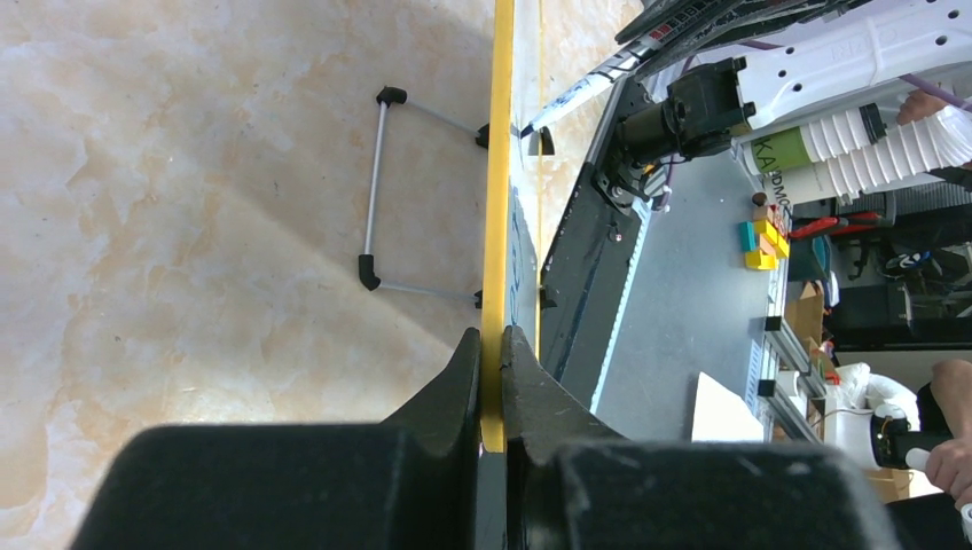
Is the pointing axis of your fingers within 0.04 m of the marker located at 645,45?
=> No
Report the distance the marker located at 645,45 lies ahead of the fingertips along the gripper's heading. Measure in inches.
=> 4.7 in
